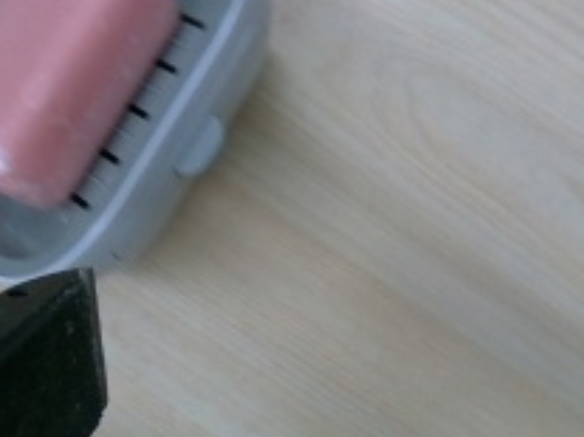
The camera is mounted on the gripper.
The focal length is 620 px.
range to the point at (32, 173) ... 18 cm
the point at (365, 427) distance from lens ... 22 cm
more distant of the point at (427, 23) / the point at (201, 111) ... the point at (427, 23)
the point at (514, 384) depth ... 22 cm
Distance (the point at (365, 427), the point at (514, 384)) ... 6 cm
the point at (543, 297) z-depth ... 22 cm
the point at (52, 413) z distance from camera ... 8 cm
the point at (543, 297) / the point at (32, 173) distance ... 18 cm
